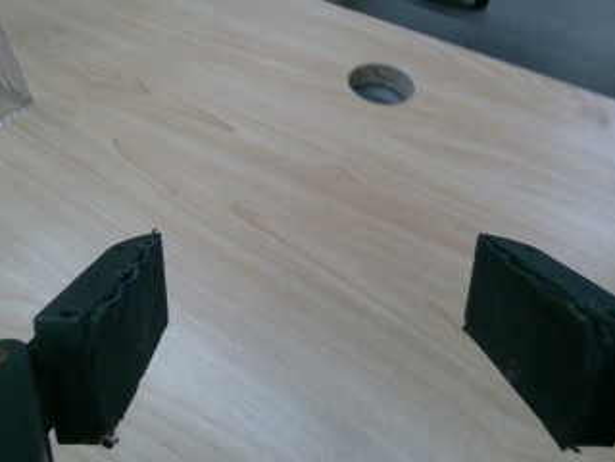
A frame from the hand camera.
Tell me the distance between the camera and point (x=548, y=25).

Approximately 161.1 cm.

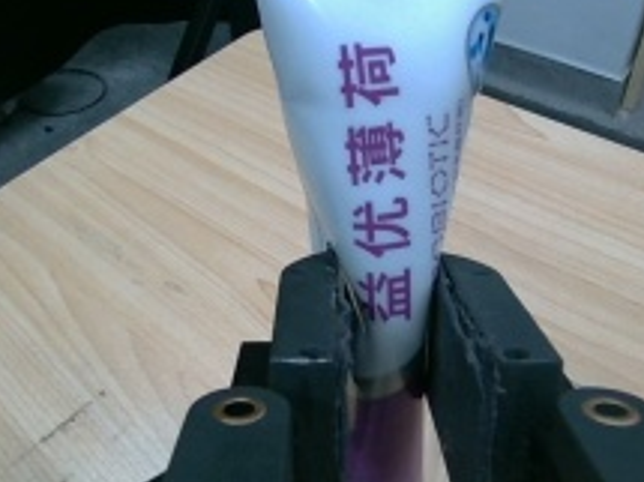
Tell me the distance between the camera and point (x=139, y=94).

Approximately 159.1 cm.

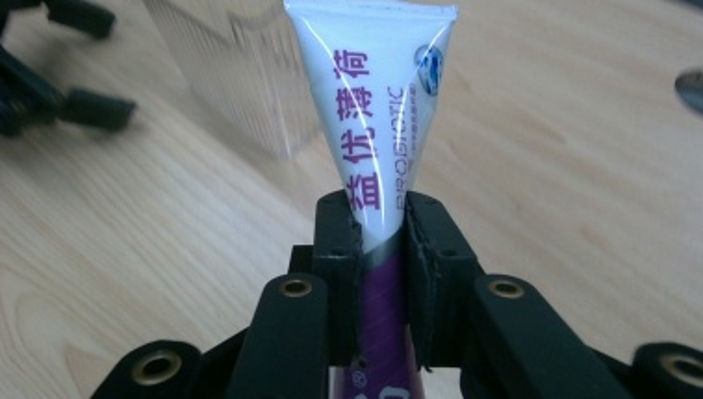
Tell me the distance between the camera and point (x=635, y=288).

Approximately 22.1 cm.

